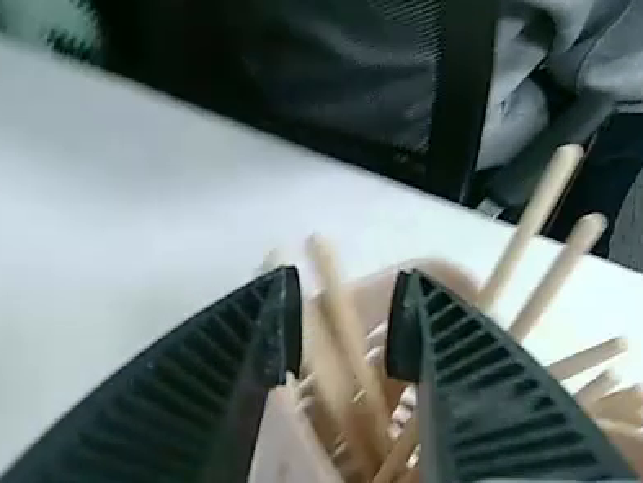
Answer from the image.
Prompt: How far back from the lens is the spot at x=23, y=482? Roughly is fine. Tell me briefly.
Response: About 87 millimetres from the camera.

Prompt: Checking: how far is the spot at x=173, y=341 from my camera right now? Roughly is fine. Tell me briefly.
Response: Roughly 111 millimetres.

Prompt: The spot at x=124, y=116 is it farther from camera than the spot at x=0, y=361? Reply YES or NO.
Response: YES.

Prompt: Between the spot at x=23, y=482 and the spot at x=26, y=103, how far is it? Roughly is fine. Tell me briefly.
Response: 438 millimetres

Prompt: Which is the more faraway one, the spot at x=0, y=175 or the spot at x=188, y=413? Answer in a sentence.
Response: The spot at x=0, y=175 is further away.

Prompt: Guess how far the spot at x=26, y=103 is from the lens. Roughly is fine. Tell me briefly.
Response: Around 480 millimetres.

